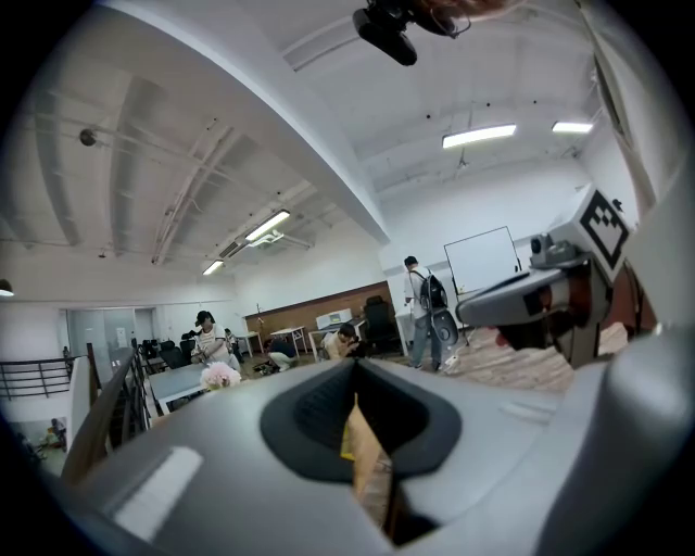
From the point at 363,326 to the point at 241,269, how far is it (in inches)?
186.29

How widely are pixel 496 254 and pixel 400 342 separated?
248.8 centimetres

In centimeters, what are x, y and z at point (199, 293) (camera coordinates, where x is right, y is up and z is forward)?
(-478.3, -50.5, 405.3)

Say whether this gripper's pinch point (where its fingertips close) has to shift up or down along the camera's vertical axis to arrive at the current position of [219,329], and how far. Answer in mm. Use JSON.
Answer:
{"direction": "down", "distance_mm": 674}

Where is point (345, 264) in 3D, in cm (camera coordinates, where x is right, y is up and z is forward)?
(-12.9, 30.6, 374.3)

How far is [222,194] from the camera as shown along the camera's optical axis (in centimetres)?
224.6

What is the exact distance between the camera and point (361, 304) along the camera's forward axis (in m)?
3.662

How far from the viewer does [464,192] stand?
2755mm

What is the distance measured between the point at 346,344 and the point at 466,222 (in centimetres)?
317.7

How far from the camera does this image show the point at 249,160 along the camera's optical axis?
1853 millimetres

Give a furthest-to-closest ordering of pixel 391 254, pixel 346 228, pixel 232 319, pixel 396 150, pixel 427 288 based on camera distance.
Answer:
pixel 232 319
pixel 346 228
pixel 391 254
pixel 396 150
pixel 427 288

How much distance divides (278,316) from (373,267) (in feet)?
10.471

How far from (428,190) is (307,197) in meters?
2.442

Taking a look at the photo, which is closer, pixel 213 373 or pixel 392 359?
pixel 213 373

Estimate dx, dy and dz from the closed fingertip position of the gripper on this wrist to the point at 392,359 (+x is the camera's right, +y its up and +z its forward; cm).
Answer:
(71.1, -139.3, 254.8)

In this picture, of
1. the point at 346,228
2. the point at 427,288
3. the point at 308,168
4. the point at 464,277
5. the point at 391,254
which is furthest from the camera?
the point at 346,228

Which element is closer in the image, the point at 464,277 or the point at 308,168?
the point at 308,168

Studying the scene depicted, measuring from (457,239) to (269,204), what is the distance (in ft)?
12.187

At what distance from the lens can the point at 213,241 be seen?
135.21 inches

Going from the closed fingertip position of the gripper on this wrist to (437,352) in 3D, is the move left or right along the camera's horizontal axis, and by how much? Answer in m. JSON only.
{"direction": "right", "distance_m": 1.129}

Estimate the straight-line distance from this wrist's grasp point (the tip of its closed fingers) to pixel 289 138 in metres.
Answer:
1.096

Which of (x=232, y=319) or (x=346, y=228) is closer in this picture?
(x=346, y=228)

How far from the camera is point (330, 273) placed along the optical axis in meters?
3.888

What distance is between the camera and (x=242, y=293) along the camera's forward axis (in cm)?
516.9

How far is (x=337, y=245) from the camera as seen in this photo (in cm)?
381.9

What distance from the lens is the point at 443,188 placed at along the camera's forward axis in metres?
2.905

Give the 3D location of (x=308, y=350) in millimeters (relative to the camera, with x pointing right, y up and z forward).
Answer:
(-1158, -1977, 4173)
